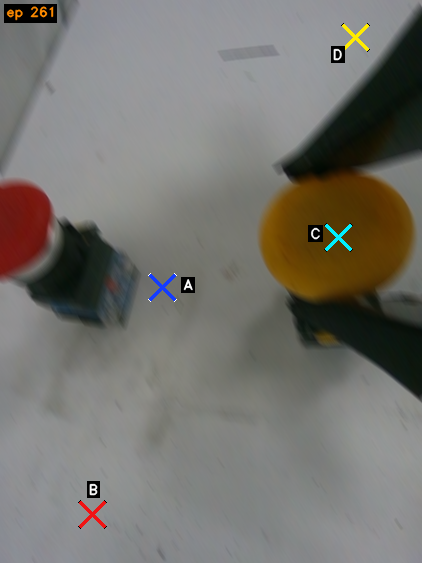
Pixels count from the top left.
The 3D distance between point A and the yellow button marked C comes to 11 centimeters.
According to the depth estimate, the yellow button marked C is 9 centimeters from the camera.
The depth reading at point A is 18 centimeters.
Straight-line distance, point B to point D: 29 centimeters.
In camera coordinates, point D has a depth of 21 centimeters.
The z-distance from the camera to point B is 15 centimeters.
